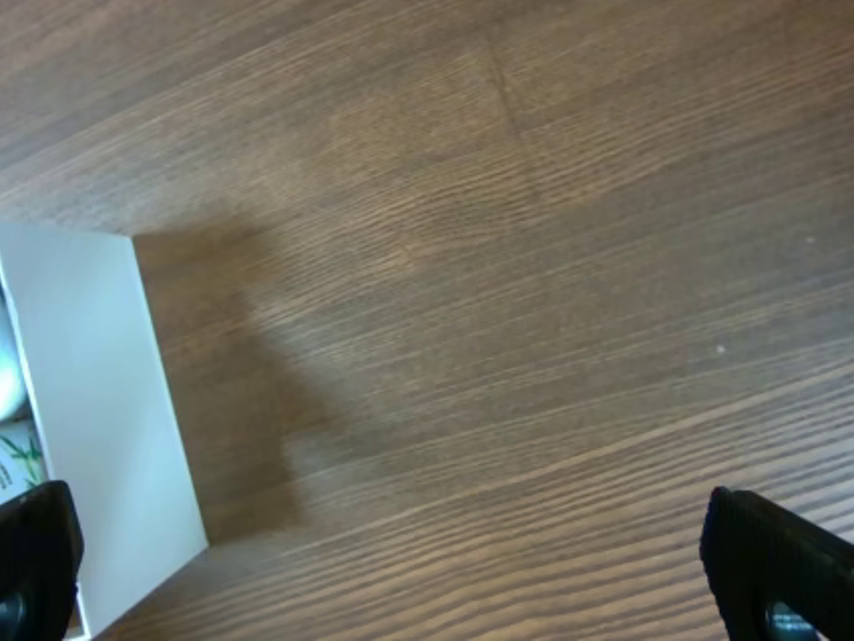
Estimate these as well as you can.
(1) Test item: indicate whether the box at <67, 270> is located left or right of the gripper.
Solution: left
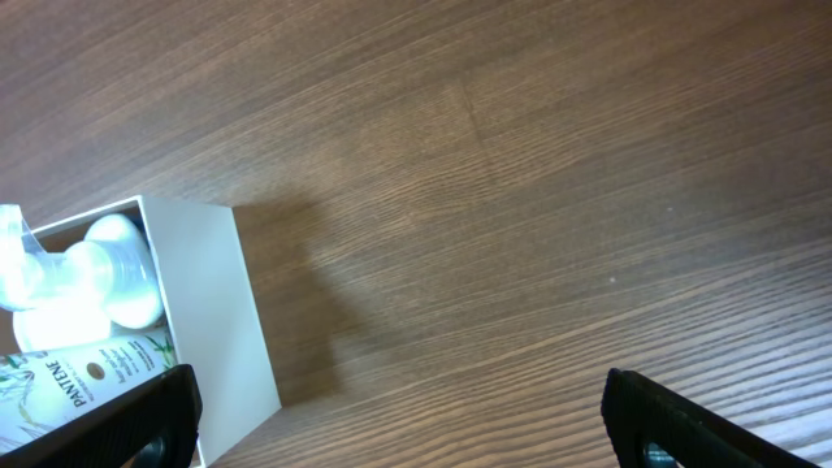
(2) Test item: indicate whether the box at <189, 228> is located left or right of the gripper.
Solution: left
